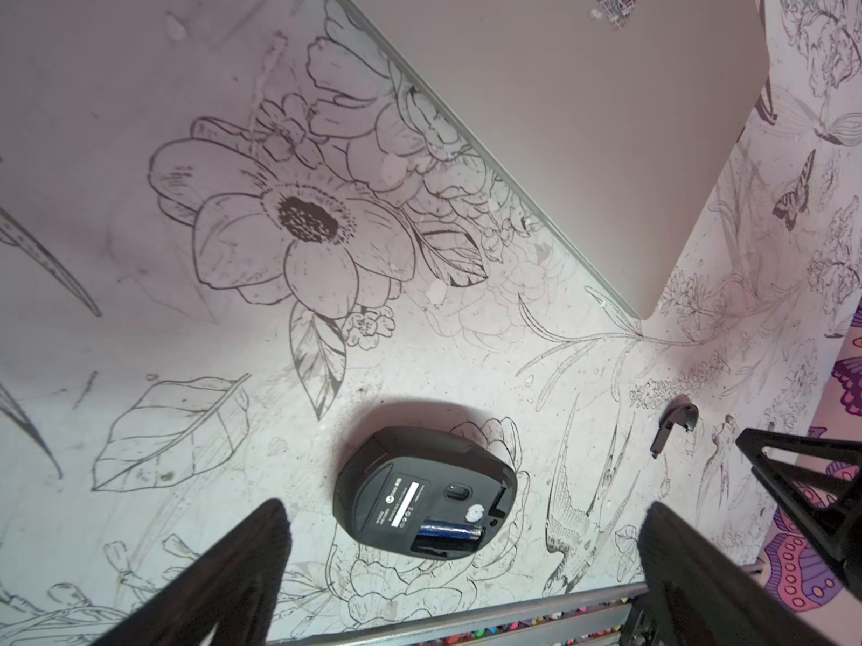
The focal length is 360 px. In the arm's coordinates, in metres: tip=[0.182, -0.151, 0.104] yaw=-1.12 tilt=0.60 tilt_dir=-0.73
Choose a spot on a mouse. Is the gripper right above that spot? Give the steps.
Mouse: pixel (431, 491)
Going straight down, the gripper lands at: (358, 384)
Error right in the image ≈ 0.022 m
Error up in the image ≈ -0.045 m
Image right, in the arm's axes = (cos(yaw), sin(yaw)) = (cos(-1.12), sin(-1.12)) = (0.436, -0.900)
Image up, in the arm's axes = (-sin(yaw), cos(yaw)) = (0.900, 0.436)
Move = error right × image right + error up × image up = 0.022 × (0.436, -0.900) + (-0.045) × (0.900, 0.436) = (-0.031, -0.039) m
Goal = tip + move = (0.182, -0.151) + (-0.031, -0.039) = (0.151, -0.190) m
Length of the move = √((-0.031)² + (-0.039)²) = 0.050 m
Lined up (within 0.02 m)? 0.050 ≥ 0.02, so no
